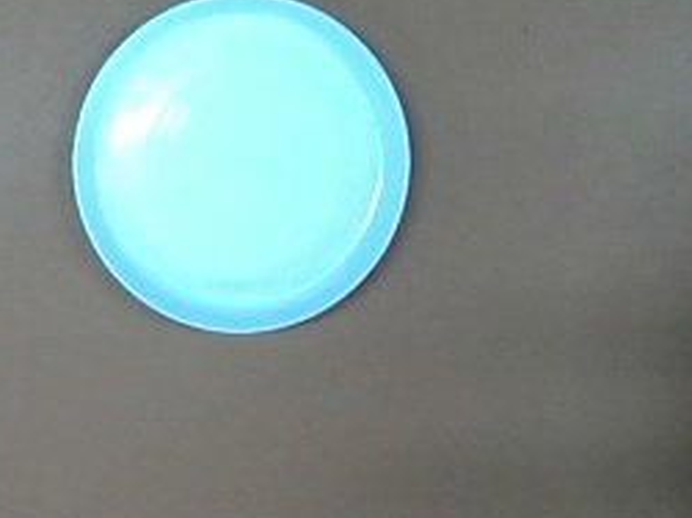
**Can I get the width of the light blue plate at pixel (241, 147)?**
The span of the light blue plate at pixel (241, 147) from edge to edge is 0.185 meters.

